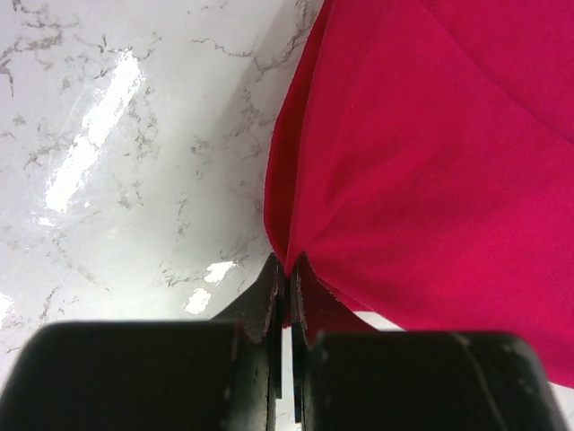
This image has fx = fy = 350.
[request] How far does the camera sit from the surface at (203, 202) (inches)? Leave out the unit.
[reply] 5.5
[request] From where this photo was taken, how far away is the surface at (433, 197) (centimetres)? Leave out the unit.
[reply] 16.2
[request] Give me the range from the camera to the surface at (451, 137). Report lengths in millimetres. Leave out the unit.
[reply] 155
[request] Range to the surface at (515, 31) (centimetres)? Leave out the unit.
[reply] 14.4
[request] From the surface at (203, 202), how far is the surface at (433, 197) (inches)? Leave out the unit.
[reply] 4.1
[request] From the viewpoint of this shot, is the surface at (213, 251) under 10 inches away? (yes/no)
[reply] yes
